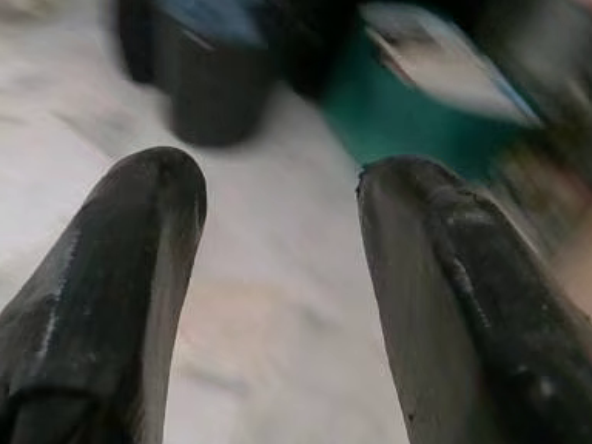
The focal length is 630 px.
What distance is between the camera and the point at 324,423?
88.8 cm

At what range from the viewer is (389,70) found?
1118 millimetres

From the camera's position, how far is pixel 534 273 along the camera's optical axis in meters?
0.067

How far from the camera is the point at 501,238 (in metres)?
0.069

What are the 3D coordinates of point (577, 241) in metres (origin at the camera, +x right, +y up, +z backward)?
(0.369, -0.025, -0.858)

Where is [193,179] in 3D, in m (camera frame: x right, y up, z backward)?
(-0.015, 0.006, -0.089)

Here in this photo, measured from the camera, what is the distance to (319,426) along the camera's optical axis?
88.5cm

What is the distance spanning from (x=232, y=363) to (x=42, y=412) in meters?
0.877

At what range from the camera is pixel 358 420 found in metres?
0.904

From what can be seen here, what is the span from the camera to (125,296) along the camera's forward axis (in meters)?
0.063

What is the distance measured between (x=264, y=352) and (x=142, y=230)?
897mm

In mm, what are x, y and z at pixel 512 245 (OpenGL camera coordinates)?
(23, -2, -69)

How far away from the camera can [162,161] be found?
82 mm

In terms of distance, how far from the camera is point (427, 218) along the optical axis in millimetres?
75

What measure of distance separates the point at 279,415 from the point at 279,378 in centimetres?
5.6
